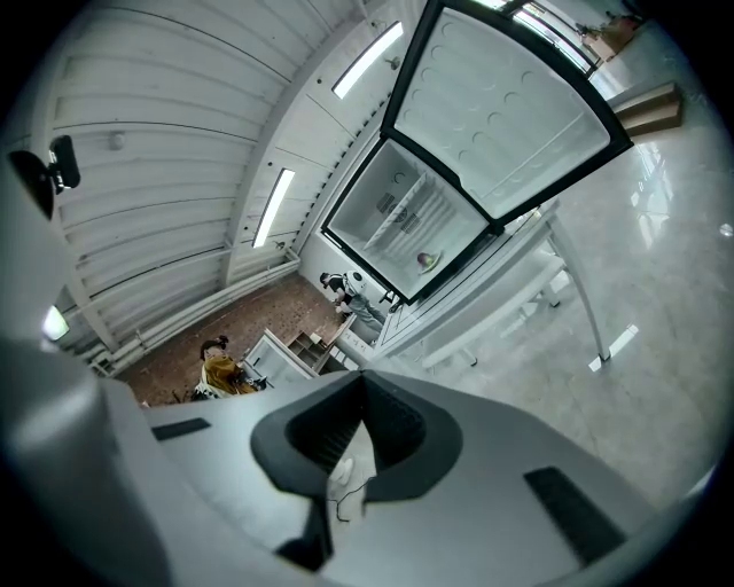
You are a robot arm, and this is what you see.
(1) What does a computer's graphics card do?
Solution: It processes and produces the images shown on the screen.
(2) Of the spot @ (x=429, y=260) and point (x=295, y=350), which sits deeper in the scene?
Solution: point (x=295, y=350)
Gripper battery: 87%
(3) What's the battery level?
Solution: 87%
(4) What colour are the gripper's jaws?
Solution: Black or dark grey
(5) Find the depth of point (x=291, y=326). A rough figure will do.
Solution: 3.2 metres
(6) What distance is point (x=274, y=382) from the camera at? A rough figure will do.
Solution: 1.7 metres
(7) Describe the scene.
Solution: A wide fisheye view shows a gripper with dark jaws in front of an open, box-like white compartment with black edges, which holds a small colourful item. People are visible in the background near a brick-like wall. The room has a white ribbed ceiling with strip lights and a shiny pale floor.
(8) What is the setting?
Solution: It is a large indoor workspace with a shiny pale floor and a white ribbed ceiling.
